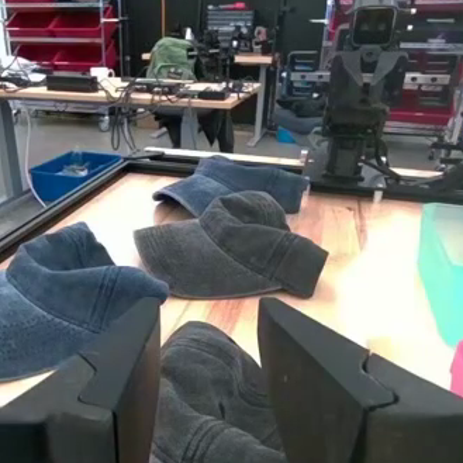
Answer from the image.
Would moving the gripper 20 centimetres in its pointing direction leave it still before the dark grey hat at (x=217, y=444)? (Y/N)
N
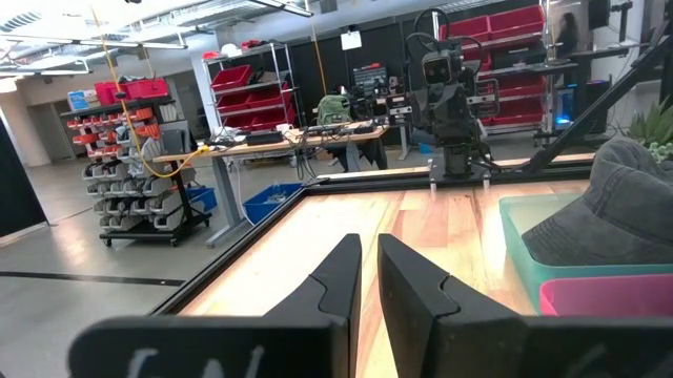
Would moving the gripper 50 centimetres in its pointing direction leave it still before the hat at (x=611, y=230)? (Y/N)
N
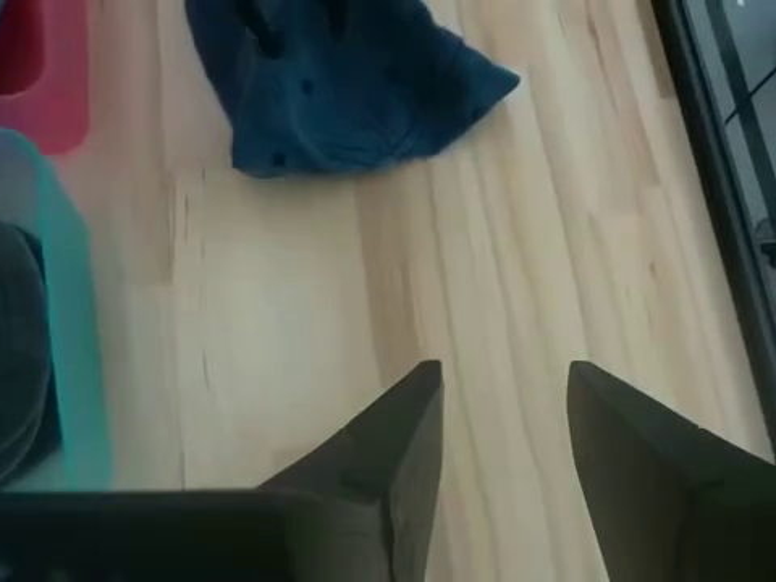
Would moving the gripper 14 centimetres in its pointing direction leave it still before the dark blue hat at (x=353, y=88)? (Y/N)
Y
